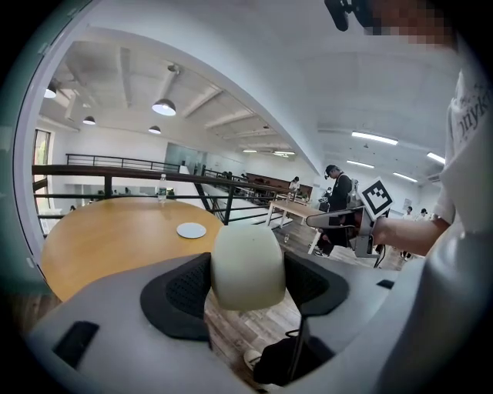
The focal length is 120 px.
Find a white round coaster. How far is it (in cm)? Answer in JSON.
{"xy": [191, 230], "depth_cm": 57.6}
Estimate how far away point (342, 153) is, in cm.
473.6
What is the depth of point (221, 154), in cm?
815.7
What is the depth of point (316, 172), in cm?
535.5
